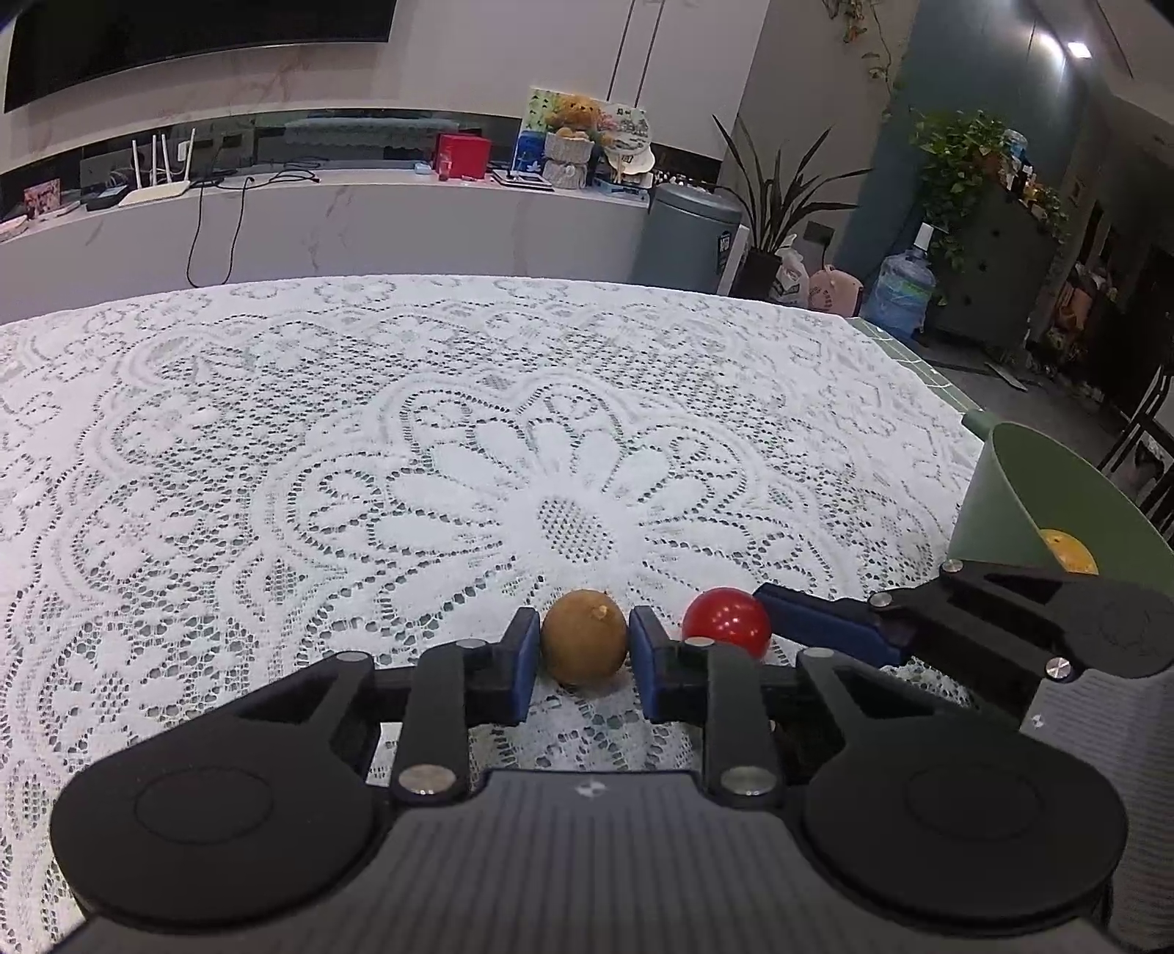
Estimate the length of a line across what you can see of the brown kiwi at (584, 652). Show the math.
True size: about 2.7 cm
Edges: (581, 589), (586, 687)
Apparent size = sqrt((586 - 581)^2 + (687 - 589)^2) = 98 px
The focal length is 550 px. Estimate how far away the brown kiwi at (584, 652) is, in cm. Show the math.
Distance = focal length * true size / apparent size = 550 * 2.7 / 98 = 15.2 cm
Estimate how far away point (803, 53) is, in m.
1.410
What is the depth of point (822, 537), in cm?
24.4
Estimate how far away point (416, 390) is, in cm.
26.5
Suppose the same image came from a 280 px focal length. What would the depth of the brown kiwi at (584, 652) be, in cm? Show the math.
Distance = focal length * true size / apparent size = 280 * 2.7 / 98 = 7.7 cm
